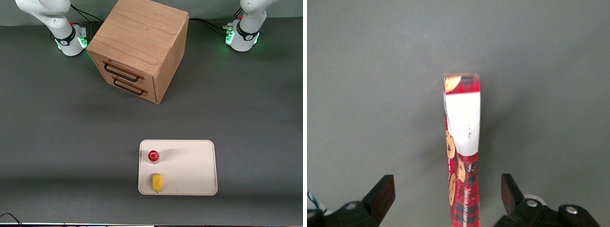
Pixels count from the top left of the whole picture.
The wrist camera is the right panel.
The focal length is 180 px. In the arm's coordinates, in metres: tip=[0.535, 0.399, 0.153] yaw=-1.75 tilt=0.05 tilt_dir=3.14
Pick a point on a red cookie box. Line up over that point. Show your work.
Red cookie box: pixel (463, 146)
Where the gripper would land: (449, 141)
Offset right in the image: about 0.016 m
Offset up in the image: about -0.001 m
Image right, in the arm's axes = (cos(yaw), sin(yaw)) = (cos(-1.75), sin(-1.75)) = (-0.178, -0.984)
Image up, in the arm's axes = (-sin(yaw), cos(yaw)) = (0.984, -0.178)
Move = offset right * image right + offset up * image up = 0.016 * (-0.178, -0.984) + (-0.001) * (0.984, -0.178) = (-0.004, -0.016) m
Target = tip + move = (0.535, 0.399) + (-0.004, -0.016) = (0.531, 0.383) m
Length of the move = sqrt((-0.004)^2 + (-0.016)^2) = 0.016 m
Lined up before the move (within 0.02 m)? 0.016 < 0.02, so yes
